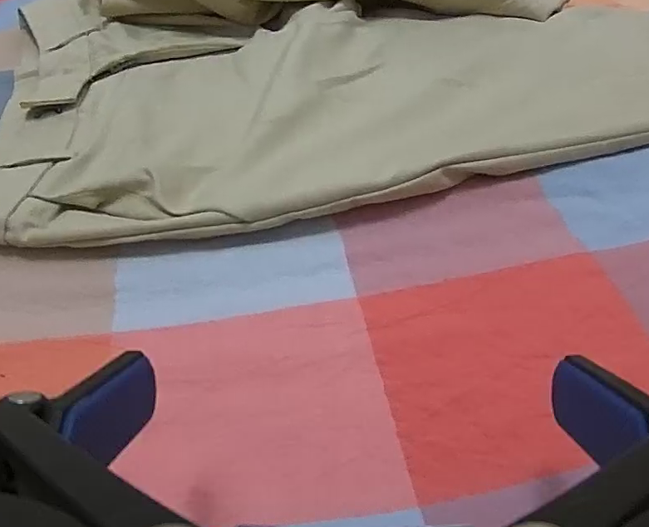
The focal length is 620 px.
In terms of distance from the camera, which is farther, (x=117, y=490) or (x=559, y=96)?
(x=559, y=96)

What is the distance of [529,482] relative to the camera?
171 mm

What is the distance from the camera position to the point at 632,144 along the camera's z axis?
29.6 centimetres

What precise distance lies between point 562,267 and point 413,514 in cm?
12.3

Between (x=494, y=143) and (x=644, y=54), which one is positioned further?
(x=644, y=54)

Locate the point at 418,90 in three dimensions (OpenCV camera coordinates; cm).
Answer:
(5.4, -9.9, 34.0)

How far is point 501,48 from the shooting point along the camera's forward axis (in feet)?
1.270

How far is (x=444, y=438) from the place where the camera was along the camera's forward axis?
7.35 inches

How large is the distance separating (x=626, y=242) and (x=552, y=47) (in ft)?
0.670

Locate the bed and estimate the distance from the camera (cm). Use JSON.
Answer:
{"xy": [412, 368], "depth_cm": 20.8}

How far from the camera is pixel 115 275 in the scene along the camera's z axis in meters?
0.254

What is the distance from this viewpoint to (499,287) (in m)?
0.234

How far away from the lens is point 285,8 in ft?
1.329

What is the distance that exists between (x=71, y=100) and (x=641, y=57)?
0.390 meters

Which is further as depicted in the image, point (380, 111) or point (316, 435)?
point (380, 111)

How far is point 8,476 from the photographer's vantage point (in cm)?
8.6

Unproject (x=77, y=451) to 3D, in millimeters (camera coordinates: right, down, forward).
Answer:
(-34, 26, 78)

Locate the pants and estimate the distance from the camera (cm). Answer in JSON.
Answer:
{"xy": [296, 95], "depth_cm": 33.0}

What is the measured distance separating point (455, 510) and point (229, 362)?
0.310ft
